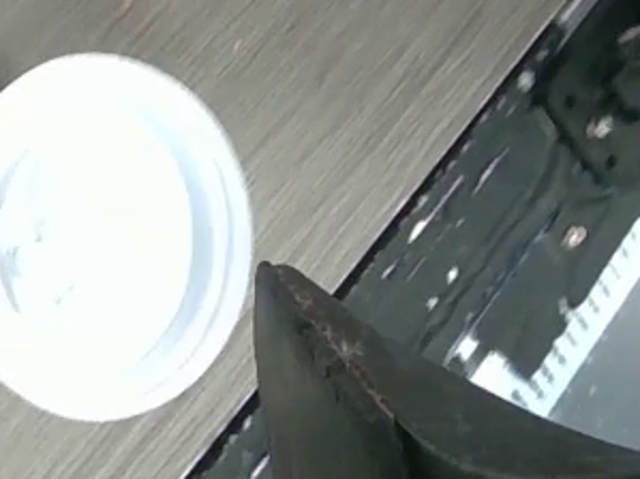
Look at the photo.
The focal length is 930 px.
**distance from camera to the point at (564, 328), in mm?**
about 485 millimetres

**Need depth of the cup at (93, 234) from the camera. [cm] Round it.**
about 23 centimetres

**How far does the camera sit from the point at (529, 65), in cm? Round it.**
about 47 centimetres

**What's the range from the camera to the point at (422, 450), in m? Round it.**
about 0.08 metres

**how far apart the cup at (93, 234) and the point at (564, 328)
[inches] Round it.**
about 12 inches

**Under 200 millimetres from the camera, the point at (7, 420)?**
no

